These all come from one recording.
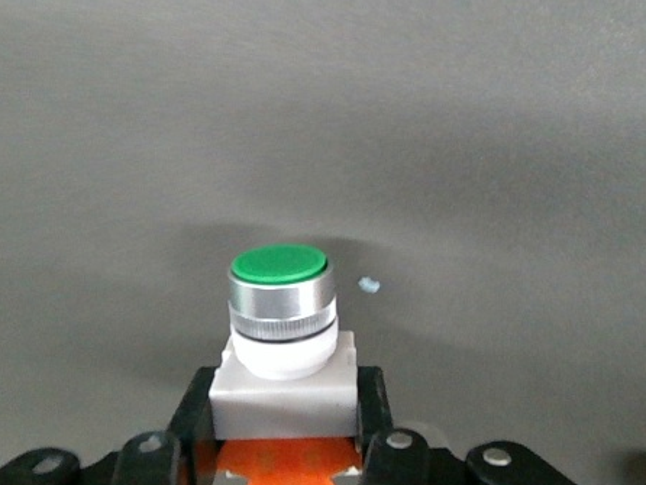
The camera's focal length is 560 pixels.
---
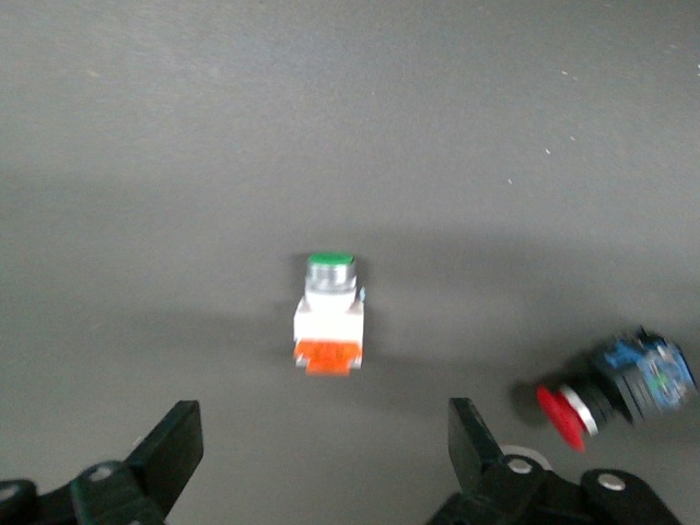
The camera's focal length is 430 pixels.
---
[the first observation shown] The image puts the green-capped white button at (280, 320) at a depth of 133 mm.
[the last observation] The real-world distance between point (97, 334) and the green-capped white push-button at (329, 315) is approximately 151 mm.
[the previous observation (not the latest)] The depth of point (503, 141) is 162 mm.
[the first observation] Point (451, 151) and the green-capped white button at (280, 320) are 73 mm apart.
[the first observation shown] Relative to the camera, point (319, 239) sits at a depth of 176 mm.
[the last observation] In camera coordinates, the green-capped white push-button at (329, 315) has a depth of 225 mm.
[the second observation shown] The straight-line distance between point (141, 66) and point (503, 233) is 217 mm.
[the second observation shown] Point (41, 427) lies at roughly 278 mm from the camera.
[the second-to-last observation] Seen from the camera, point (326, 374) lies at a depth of 143 mm.
